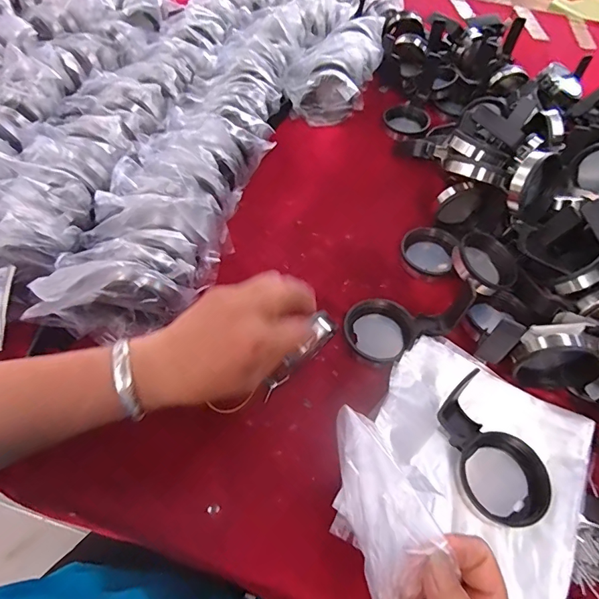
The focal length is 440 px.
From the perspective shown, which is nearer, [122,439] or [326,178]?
[122,439]

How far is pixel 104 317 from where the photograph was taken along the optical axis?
1.374ft

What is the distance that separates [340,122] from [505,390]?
0.470 m

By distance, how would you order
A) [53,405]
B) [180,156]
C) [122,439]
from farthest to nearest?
[180,156] → [122,439] → [53,405]

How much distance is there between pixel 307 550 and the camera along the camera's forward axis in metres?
0.347

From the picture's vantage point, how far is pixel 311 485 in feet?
1.218

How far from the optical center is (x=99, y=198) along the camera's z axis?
17.97 inches

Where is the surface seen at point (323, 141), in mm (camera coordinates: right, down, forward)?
(37, -240, 662)

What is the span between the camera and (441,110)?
0.725 m

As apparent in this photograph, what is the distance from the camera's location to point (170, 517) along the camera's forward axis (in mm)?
352

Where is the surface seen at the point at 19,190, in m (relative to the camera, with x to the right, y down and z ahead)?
(-0.277, -0.108, 0.430)

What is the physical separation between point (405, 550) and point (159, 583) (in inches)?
8.54

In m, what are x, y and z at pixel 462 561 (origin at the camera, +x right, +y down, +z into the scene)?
(0.096, 0.155, 0.260)

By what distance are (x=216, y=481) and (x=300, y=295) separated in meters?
0.177

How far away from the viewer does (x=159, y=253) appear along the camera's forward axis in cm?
43.8

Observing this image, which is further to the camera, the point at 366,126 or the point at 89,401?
the point at 366,126

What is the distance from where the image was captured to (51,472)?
36.1 cm

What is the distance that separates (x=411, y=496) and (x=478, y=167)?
1.236 feet

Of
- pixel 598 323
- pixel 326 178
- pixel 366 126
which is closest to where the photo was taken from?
pixel 598 323

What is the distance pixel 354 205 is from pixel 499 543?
0.404m

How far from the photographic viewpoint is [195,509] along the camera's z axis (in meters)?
0.356

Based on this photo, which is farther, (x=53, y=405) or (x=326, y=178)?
(x=326, y=178)

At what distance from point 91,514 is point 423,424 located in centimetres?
28.7
